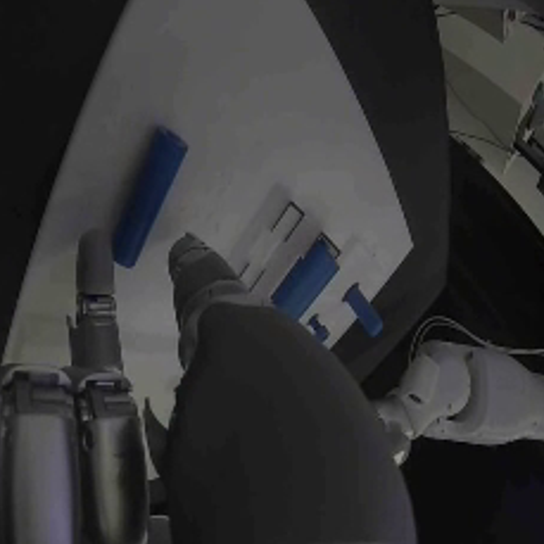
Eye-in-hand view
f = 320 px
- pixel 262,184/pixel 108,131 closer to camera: pixel 108,131
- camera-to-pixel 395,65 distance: 8.2 in
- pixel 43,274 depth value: 4.7 in
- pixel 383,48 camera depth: 7.5 in
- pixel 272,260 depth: 8.3 in
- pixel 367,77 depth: 7.7 in
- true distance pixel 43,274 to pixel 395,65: 9.3 in
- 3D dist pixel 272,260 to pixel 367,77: 4.4 in
